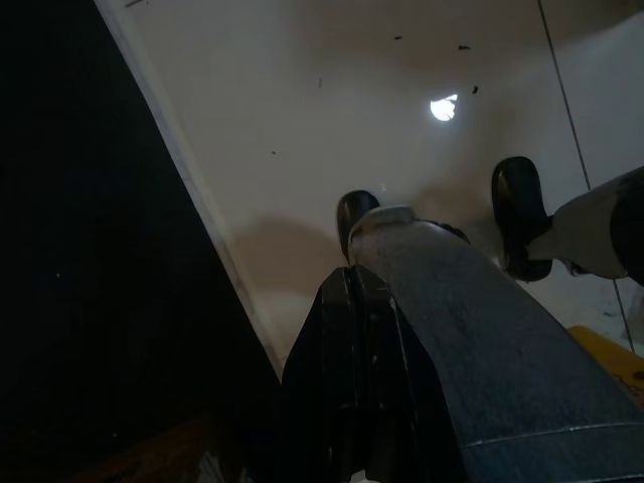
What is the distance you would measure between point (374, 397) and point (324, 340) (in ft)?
0.045

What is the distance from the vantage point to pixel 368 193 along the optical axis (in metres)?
0.620

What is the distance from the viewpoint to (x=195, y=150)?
608 millimetres

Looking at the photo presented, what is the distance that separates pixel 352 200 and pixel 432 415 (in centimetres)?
54.7

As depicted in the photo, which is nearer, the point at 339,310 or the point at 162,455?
the point at 339,310

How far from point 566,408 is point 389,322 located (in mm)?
54

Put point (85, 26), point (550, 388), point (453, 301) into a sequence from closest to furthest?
point (550, 388), point (453, 301), point (85, 26)

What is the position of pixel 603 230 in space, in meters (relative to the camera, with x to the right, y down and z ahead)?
(0.265, -0.008, 0.392)

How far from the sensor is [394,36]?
23.51 inches

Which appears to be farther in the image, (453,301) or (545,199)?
(545,199)

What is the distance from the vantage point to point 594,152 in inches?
25.18

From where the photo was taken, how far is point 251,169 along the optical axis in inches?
24.14

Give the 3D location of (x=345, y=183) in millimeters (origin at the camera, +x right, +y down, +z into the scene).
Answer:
(27, -85, 624)

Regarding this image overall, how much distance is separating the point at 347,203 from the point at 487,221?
0.230 m

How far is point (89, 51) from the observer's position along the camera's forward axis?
0.586 meters

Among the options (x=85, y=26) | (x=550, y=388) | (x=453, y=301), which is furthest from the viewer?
(x=85, y=26)

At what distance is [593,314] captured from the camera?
69.7 centimetres

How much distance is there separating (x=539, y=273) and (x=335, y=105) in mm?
401

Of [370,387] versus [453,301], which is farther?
[453,301]

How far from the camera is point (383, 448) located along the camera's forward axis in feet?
0.228

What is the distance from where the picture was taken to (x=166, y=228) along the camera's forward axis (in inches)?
24.43

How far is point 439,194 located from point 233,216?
319 mm

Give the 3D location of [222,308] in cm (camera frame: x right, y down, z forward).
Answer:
(-16.5, 10.9, 64.0)
